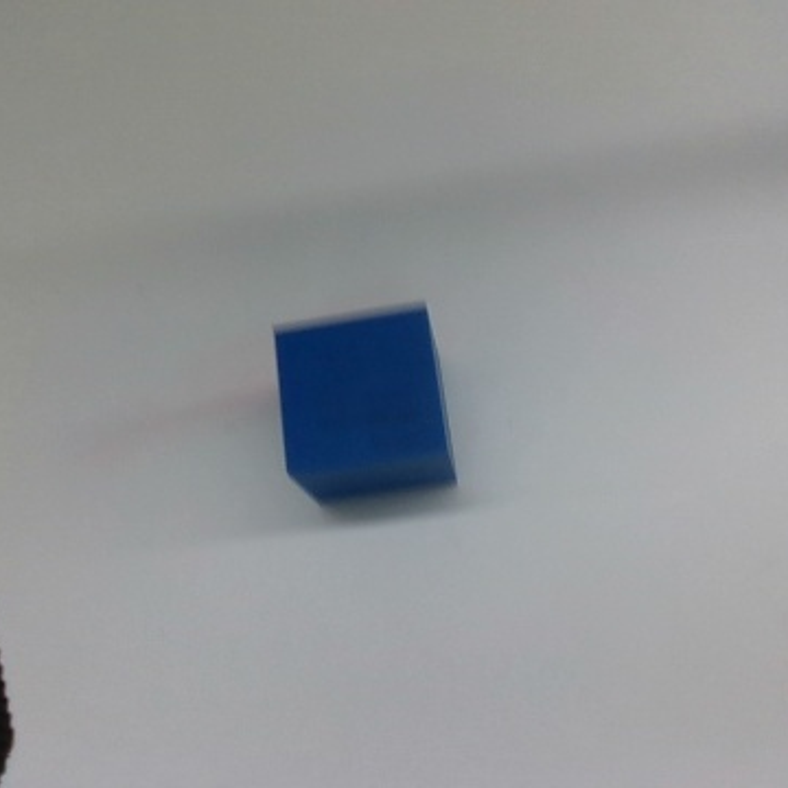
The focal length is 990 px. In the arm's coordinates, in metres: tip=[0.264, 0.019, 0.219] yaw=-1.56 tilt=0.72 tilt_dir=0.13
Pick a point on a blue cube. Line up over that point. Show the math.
Blue cube: at (364, 406)
Going straight down, the gripper lands at: (463, 733)
Offset right in the picture ≈ -0.026 m
Offset up in the picture ≈ 0.094 m
Picture right, in the arm's axes = (cos(yaw), sin(yaw)) = (cos(-1.56), sin(-1.56)) = (0.011, -1.000)
Picture up, in the arm's axes = (-sin(yaw), cos(yaw)) = (1.000, 0.011)
Move = offset right × picture right + offset up × picture up = -0.026 × (0.011, -1.000) + 0.094 × (1.000, 0.011) = (0.094, 0.027) m
Target = tip + move = (0.264, 0.019) + (0.094, 0.027) = (0.358, 0.046) m
Length of the move = √(0.094² + 0.027²) = 0.098 m
Lined up already (within 0.02 m)? 0.098 ≥ 0.02, so no
